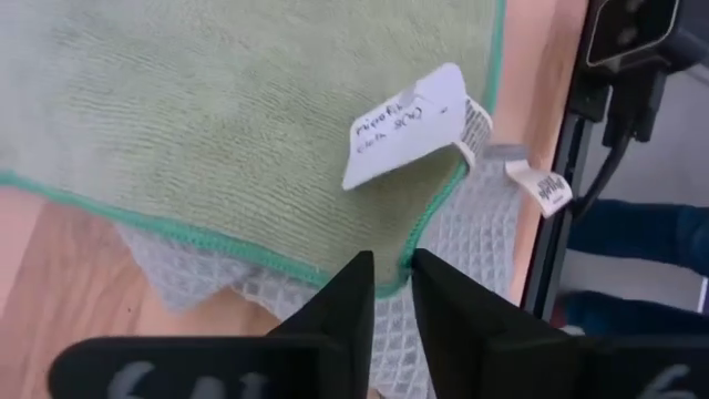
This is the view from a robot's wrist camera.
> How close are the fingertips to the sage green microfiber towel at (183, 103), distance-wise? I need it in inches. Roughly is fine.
4 inches
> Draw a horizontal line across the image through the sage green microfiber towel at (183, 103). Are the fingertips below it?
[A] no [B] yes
B
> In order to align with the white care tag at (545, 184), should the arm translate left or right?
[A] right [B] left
A
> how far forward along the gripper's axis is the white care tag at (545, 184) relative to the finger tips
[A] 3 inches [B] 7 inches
A
